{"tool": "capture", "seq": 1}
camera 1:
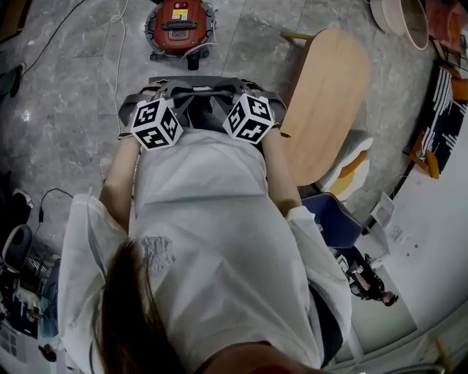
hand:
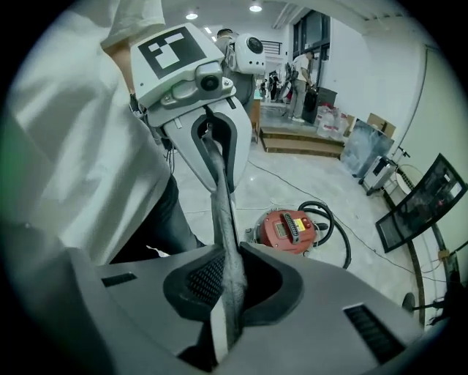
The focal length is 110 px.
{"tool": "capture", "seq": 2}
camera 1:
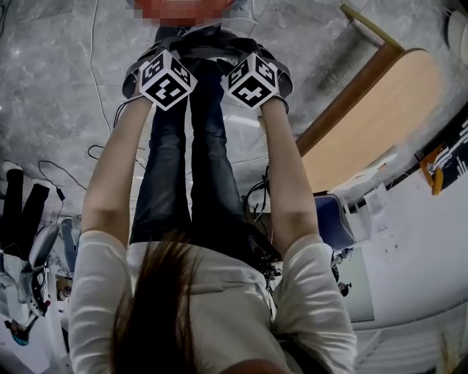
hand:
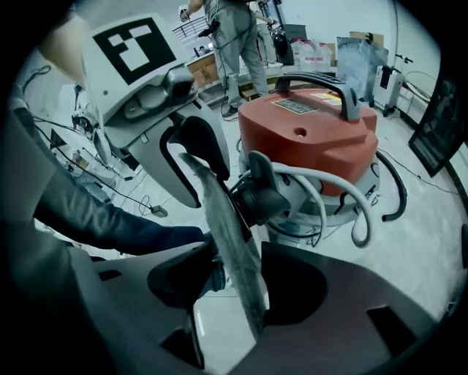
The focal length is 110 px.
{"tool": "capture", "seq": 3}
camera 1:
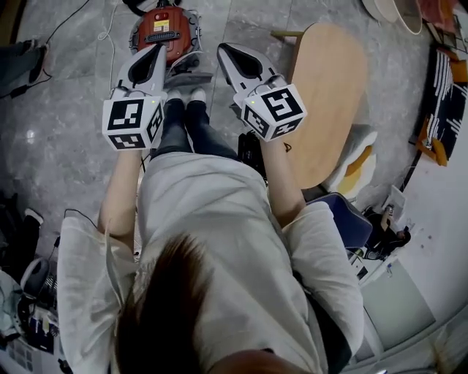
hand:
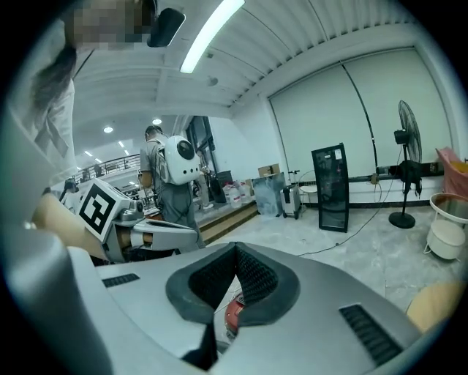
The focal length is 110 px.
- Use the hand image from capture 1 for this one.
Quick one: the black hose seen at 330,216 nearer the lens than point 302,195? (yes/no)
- Yes.
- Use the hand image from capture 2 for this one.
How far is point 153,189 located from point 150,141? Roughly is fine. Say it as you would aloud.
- One hundred nine centimetres.
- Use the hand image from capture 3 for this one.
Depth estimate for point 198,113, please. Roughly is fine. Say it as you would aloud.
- Two hundred thirty-eight centimetres.
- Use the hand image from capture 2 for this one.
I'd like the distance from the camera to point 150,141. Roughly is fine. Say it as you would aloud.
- Eight centimetres.
